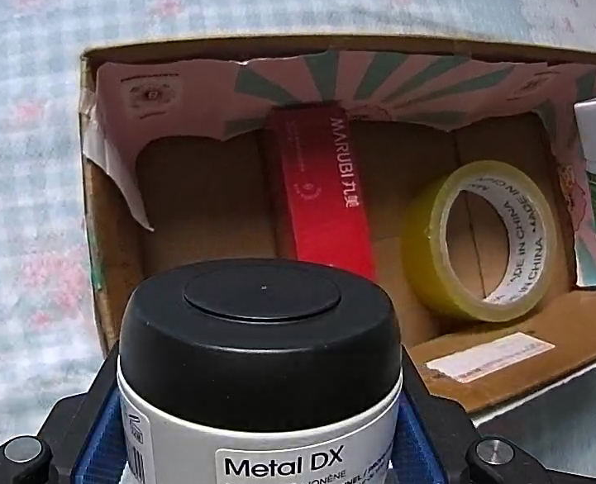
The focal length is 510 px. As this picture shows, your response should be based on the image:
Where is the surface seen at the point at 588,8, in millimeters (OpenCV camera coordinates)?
(278, -215, 388)

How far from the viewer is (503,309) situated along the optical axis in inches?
11.14

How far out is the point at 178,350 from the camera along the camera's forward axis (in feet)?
0.247

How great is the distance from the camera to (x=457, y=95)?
27.4 centimetres

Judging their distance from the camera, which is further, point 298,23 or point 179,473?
point 298,23

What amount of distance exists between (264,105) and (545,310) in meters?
0.218

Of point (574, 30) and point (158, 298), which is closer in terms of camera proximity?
point (158, 298)

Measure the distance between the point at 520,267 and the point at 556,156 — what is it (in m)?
0.093

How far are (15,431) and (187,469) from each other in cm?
22.5

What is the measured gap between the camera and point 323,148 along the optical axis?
10.32 inches

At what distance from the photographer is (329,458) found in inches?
3.09

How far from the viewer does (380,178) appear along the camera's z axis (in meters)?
0.306

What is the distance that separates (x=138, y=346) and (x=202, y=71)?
0.517 feet

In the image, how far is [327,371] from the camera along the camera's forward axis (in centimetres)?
7.8

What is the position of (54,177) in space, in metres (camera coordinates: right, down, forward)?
(-0.136, -0.035, 0.261)

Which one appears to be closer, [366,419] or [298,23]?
[366,419]

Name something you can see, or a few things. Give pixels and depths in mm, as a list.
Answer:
- open cardboard box (509, 372): 227 mm
- red carton (327, 199): 259 mm
- black lid (261, 381): 75 mm

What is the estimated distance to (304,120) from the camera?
0.261 meters
